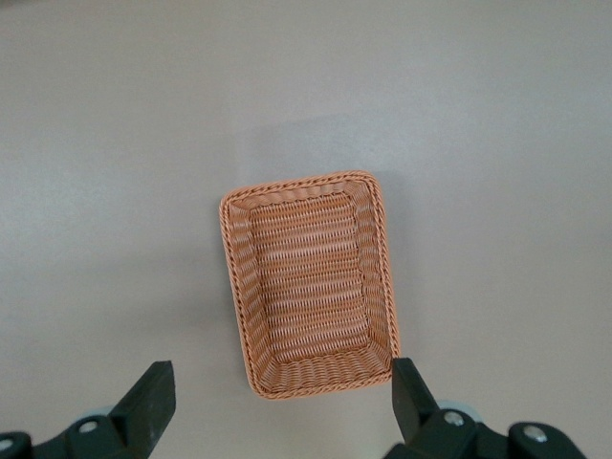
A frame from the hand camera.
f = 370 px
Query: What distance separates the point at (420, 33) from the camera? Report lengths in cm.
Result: 58.3 centimetres from the camera.
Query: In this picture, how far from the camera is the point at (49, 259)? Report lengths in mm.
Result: 619 millimetres.
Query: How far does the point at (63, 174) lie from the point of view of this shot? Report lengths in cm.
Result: Estimated at 60.4 centimetres.
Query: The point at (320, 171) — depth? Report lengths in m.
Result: The camera is 0.607 metres from the point at (320, 171).
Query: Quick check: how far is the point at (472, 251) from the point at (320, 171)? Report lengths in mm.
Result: About 290 millimetres, straight-line.
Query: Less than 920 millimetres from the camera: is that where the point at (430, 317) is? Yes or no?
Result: yes
